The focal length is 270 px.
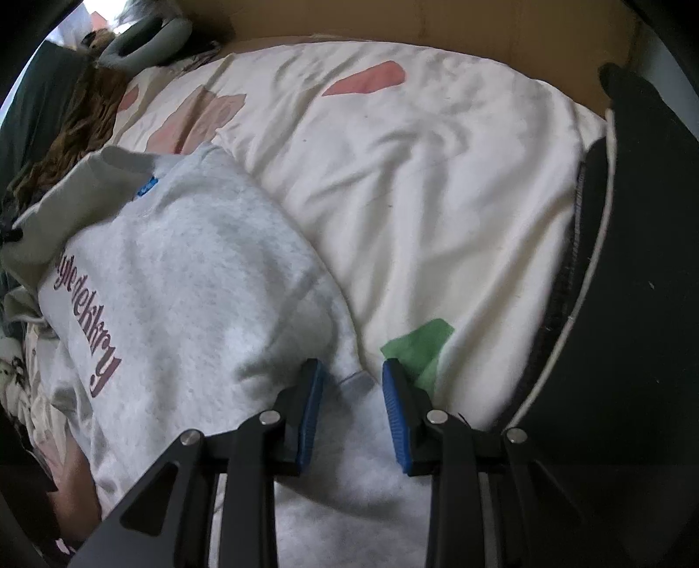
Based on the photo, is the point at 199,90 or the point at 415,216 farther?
the point at 199,90

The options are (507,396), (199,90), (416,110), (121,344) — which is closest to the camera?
(507,396)

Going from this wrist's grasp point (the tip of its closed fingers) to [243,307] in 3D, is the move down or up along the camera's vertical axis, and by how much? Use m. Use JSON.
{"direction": "up", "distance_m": 0.032}

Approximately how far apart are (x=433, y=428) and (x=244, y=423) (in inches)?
2.27

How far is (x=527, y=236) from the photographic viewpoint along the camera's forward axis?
0.126 meters

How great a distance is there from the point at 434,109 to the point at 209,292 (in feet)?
0.680

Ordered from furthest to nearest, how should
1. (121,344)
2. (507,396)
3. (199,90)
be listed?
1. (199,90)
2. (121,344)
3. (507,396)

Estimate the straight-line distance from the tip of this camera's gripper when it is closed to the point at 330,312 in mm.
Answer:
32

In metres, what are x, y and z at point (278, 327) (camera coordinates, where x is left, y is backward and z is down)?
(0.034, -0.120, 0.013)

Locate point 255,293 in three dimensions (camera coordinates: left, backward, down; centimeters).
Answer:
(4.7, -12.6, -0.2)

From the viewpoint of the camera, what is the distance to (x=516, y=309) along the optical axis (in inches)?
4.68

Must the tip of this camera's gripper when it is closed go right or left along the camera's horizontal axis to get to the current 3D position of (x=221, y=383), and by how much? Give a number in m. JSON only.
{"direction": "left", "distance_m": 0.064}

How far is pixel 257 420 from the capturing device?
0.243ft

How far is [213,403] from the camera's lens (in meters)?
0.114

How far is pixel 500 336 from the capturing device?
0.118 metres

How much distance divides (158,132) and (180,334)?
0.354m

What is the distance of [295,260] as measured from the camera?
0.450 feet

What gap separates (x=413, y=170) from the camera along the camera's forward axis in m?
0.155

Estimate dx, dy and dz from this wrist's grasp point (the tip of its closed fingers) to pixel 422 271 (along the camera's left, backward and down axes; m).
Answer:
(-0.036, -0.008, -0.051)

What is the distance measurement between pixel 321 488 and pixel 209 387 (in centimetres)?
7.3

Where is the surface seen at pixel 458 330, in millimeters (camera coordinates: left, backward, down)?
(-52, -123, 15)

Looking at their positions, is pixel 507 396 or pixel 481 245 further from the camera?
pixel 481 245

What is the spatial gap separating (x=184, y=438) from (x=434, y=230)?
149 millimetres

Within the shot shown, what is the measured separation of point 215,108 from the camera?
0.774 feet

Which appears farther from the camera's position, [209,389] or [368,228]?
[368,228]

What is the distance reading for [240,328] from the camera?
0.122 metres

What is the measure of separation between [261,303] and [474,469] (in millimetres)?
111
